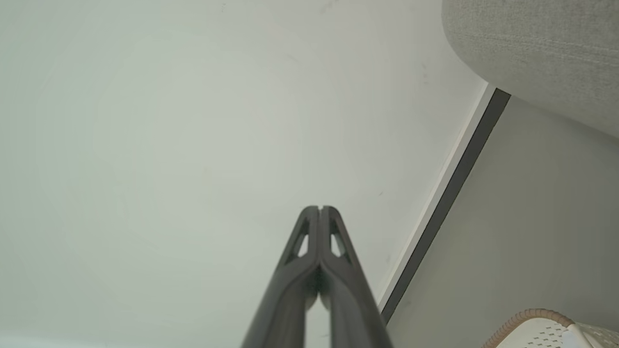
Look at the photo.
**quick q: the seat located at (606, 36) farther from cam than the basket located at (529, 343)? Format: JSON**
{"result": false}

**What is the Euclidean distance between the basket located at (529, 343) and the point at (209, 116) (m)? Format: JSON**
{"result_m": 0.675}

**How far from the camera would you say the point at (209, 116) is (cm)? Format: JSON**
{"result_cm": 65.8}

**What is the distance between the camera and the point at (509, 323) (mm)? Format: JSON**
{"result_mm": 384}

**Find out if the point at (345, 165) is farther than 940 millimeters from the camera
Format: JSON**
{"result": false}

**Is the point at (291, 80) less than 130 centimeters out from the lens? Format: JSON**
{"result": true}

